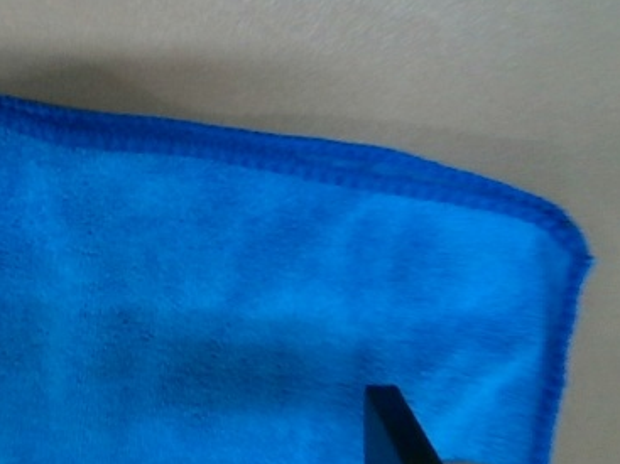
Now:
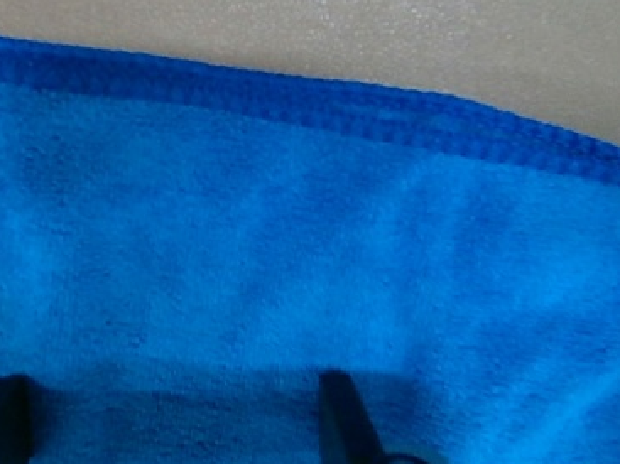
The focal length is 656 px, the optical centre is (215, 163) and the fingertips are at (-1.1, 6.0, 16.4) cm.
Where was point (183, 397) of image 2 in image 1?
[183, 379]
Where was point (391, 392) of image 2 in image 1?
[345, 376]
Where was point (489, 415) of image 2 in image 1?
[419, 394]
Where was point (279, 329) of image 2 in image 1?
[257, 327]
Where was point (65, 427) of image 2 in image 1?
[91, 402]
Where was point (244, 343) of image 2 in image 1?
[229, 337]
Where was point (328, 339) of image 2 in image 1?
[295, 335]
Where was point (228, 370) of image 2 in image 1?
[218, 358]
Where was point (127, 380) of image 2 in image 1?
[139, 366]
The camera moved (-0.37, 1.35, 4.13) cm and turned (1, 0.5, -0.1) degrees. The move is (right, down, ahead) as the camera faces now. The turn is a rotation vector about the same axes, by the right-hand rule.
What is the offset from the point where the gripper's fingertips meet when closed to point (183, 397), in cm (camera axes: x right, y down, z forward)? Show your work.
Same point in image 1: (183, 379)
Lens distortion: small
With the camera's turn undone = (183, 379) rotated by (-1, -0.5, 0.1) degrees = (177, 392)
Parallax in x = 177 - 183 = -6 px, too small to triangulate
Depth ≈ 14.7 cm
Right of the camera = (x - centre x) * depth / focal length = (183 - 215) * 14.7 / 656 = -0.7 cm
Down from the camera = (y - centre y) * depth / focal length = (397 - 163) * 14.7 / 656 = 5.2 cm
From the fingertips = (right, down, depth) - fingertips = (-0.7, 5.2, 14.7) - (-1.1, 6.0, 16.4) = (0.4, -0.8, -1.7) cm
Would closing now pinch that exact spot? yes
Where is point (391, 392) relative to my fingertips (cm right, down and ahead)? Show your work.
Same point in image 1: (345, 376)
Lens distortion: small
With the camera's turn undone = (345, 376) rotated by (-1, -0.5, 0.1) degrees = (339, 389)
Parallax in x = 339 - 391 = -52 px
Pixels from centre = 339 - 215 = 124 px
Depth = (focal length * move right - pixels from centre * move ahead) / parallax = (656 * (-0.37) - 124 * 4.13) / (-52) = (-242.72 - 512.12) / (-52) = -754.84 / (-52) = 14.5 cm
Right of the camera = (x - centre x) * depth / focal length = (391 - 215) * 14.5 / 656 = 3.9 cm
Down from the camera = (y - centre y) * depth / focal length = (392 - 163) * 14.5 / 656 = 5.1 cm
From the fingertips = (right, down, depth) - fingertips = (3.9, 5.1, 14.5) - (-1.1, 6.0, 16.4) = (5.0, -0.9, -1.9) cm
Would closing now pinch that exact spot? maybe
